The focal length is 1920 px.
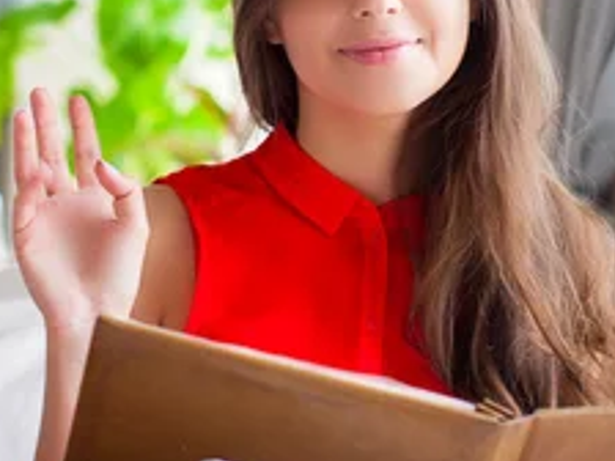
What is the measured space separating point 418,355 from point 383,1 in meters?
0.35

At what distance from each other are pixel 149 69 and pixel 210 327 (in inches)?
123

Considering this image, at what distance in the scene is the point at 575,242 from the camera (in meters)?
1.93

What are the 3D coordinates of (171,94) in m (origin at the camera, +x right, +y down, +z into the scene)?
(-0.37, -0.37, 5.15)

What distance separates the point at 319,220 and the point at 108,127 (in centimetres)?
313

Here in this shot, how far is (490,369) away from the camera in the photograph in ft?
5.84

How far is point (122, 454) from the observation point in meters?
1.11

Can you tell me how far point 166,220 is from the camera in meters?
1.90

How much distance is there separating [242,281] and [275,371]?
0.81 metres

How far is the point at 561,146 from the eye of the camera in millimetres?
2977

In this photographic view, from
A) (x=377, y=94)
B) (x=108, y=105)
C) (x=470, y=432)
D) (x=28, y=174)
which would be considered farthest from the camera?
(x=108, y=105)

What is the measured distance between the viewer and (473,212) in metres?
1.82

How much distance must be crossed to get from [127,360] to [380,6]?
28.2 inches

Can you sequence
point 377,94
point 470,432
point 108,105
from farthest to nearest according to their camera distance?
point 108,105 → point 377,94 → point 470,432

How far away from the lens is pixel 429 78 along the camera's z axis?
1754mm

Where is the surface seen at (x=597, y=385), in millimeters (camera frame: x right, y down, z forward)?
(273, 146, 1823)

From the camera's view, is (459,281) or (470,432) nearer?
(470,432)

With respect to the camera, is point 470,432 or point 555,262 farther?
point 555,262

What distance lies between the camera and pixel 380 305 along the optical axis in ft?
6.05

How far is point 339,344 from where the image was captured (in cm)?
185

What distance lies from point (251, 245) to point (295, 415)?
0.81m

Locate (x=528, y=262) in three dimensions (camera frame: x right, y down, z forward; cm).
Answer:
(21, 3, 181)

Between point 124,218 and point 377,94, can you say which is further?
point 377,94
